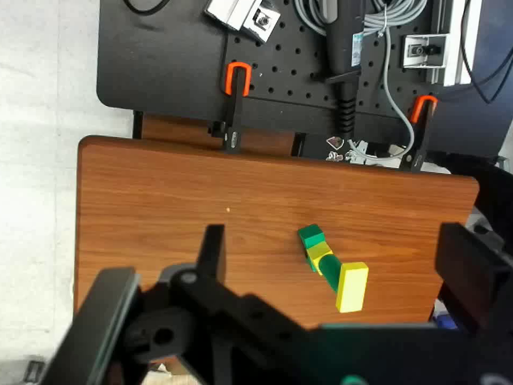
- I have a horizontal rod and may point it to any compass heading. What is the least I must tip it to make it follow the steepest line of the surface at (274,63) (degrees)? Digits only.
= 2
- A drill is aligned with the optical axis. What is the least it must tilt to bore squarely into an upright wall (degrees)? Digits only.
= 64
